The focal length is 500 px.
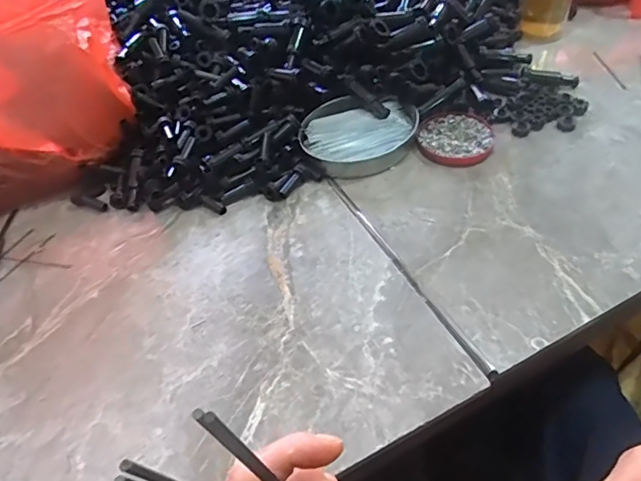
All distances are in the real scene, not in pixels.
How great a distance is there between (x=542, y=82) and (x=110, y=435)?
0.577 m

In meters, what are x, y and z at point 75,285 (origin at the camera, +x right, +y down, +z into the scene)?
(-0.226, 0.042, 0.462)

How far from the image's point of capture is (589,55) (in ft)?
2.119

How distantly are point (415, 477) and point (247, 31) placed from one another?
543 millimetres

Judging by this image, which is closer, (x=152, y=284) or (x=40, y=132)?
(x=152, y=284)

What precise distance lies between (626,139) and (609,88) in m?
0.091

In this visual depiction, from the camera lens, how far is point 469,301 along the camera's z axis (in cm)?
42.0

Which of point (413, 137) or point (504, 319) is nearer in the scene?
point (504, 319)

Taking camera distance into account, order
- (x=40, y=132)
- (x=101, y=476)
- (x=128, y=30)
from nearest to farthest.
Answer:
(x=101, y=476), (x=40, y=132), (x=128, y=30)

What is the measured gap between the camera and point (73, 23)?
0.495m

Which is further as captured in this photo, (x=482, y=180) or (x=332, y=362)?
(x=482, y=180)

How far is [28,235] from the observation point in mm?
506

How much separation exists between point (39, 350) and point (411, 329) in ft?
1.017

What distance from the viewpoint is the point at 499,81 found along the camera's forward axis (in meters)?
0.596

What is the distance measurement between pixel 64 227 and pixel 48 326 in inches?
4.79

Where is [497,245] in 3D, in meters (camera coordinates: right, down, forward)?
(0.162, 0.004, 0.458)

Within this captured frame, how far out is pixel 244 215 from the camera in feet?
1.667

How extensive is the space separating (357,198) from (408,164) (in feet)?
0.244

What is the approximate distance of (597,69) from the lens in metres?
0.631

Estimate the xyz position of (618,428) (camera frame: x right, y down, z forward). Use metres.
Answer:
(0.303, 0.191, 0.510)

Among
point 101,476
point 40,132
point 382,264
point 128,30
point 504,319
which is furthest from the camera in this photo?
point 128,30

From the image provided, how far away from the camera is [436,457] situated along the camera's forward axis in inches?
21.72

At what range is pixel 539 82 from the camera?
59.0cm
